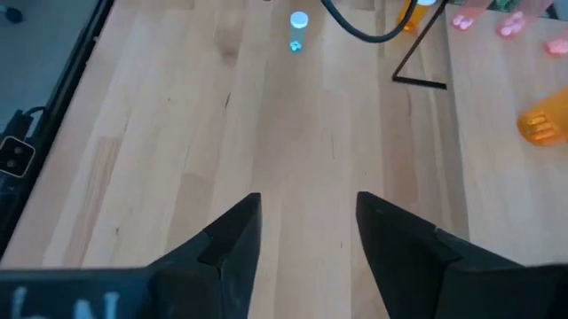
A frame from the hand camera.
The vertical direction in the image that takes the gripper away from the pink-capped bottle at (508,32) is down.
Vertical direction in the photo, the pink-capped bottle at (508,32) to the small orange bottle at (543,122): down.
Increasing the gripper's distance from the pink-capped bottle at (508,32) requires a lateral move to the left.
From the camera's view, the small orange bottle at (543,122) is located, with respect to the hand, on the right.
